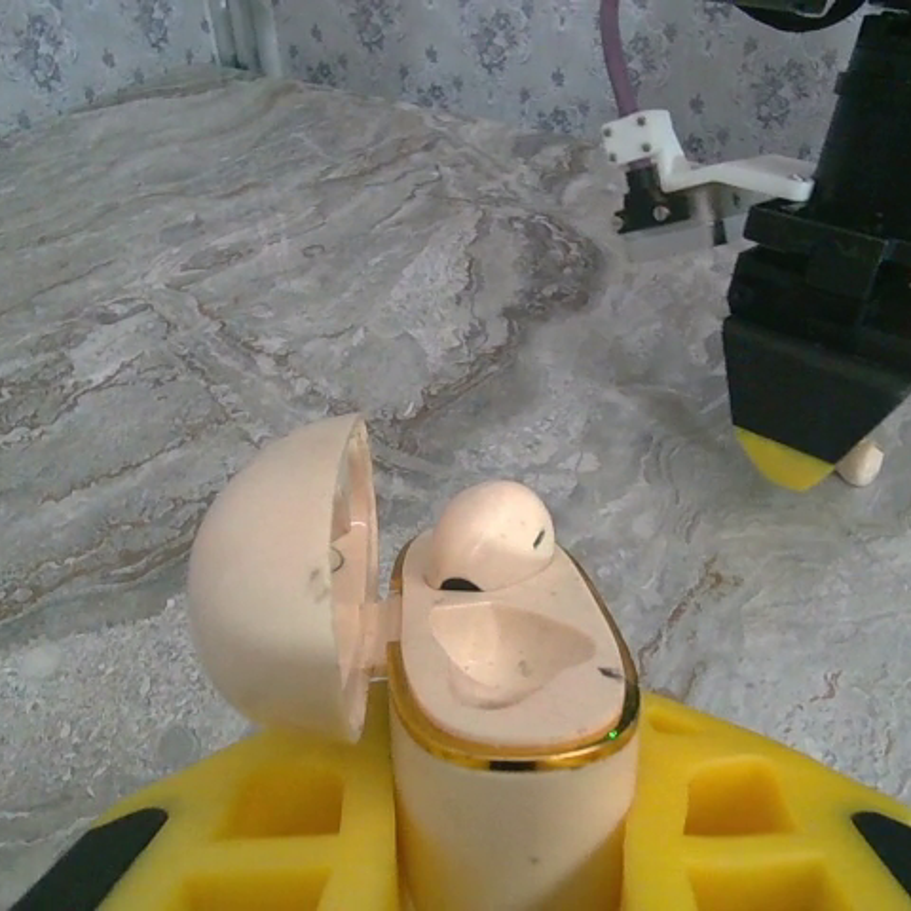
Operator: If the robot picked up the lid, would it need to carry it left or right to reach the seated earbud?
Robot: Right
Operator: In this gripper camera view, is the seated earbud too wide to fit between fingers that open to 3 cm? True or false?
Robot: False
